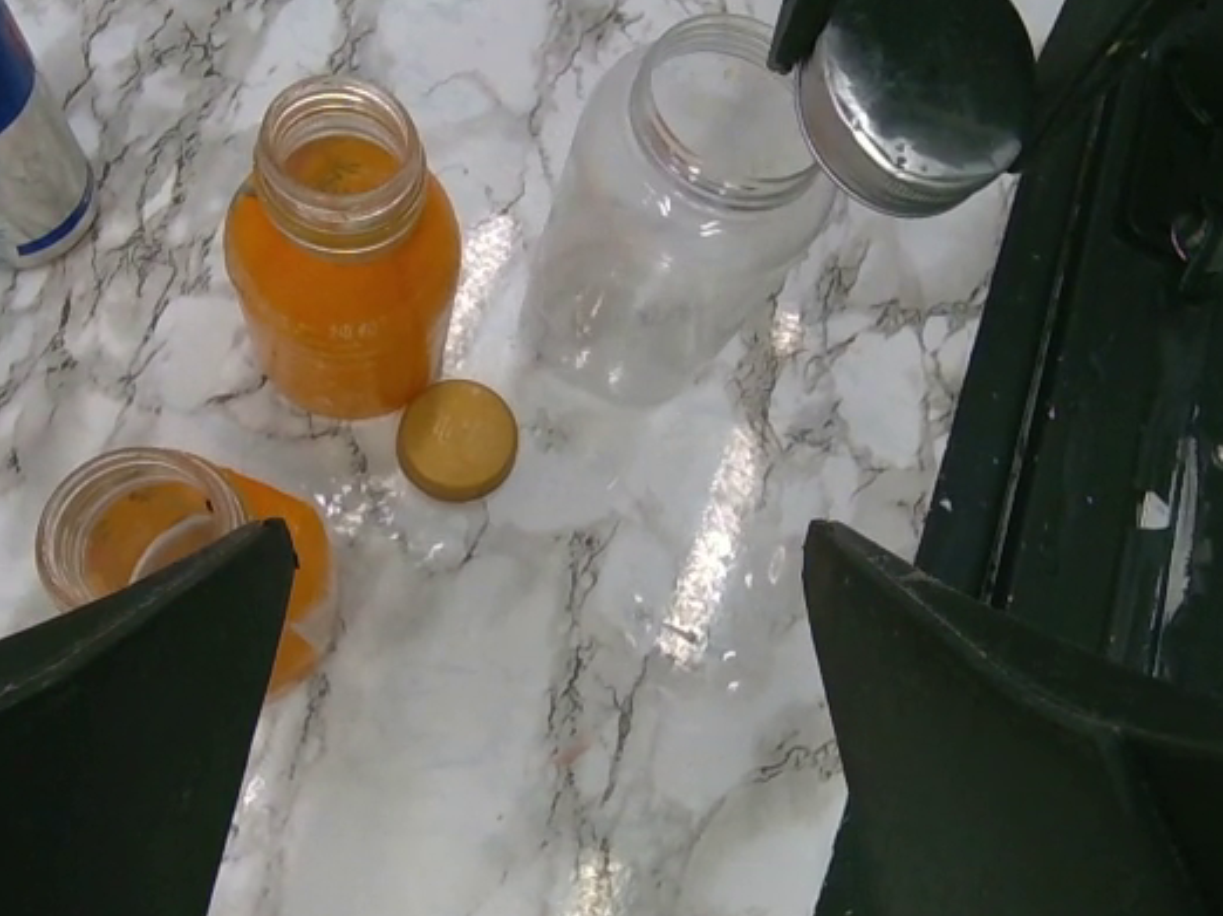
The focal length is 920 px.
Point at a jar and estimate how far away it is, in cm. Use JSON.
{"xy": [338, 240], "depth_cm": 21.5}
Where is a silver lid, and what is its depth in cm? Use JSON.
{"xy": [917, 78], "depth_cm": 18.7}
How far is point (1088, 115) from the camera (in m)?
0.429
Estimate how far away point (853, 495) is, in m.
0.337
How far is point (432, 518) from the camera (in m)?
0.303
